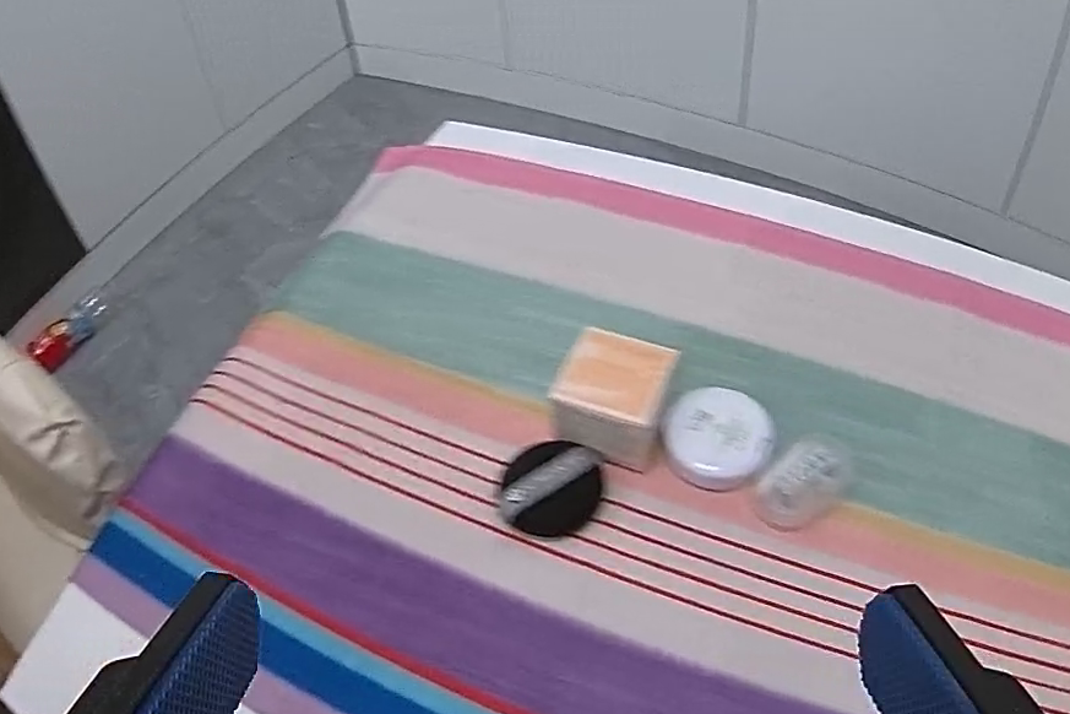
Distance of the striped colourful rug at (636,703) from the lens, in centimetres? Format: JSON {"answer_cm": 31.4}
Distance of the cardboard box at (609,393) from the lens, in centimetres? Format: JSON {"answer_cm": 36.7}
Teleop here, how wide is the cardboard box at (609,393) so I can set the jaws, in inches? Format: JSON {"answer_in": 2.2}
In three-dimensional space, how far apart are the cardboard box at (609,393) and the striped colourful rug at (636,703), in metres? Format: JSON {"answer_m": 0.148}
